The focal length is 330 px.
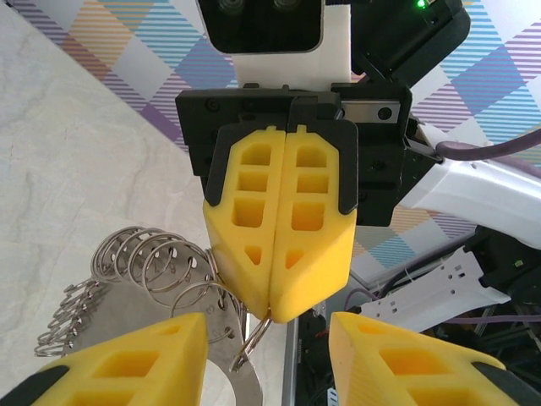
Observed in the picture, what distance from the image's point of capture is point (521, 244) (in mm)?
343

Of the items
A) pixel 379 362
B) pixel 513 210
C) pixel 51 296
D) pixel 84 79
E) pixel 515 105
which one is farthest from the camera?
pixel 515 105

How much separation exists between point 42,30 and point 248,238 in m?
0.71

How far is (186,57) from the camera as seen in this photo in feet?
1.97

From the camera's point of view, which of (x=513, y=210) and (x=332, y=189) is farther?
(x=513, y=210)

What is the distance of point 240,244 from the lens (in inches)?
3.95

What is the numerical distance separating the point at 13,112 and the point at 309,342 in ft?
1.86

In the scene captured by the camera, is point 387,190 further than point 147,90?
No

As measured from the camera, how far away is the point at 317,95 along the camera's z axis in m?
0.13

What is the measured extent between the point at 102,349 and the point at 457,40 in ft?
0.75

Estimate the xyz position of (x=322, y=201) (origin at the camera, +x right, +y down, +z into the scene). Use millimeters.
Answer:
(18, -1, 105)

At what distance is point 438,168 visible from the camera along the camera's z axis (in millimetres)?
242

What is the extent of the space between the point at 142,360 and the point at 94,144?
49.4cm

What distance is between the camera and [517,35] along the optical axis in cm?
51.9

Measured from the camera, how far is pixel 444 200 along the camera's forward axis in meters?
0.27

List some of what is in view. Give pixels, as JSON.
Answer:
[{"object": "keyring", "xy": [254, 338]}]

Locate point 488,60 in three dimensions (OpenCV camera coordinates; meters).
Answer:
(0.369, -0.238, 0.545)

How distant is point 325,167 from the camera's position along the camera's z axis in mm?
114
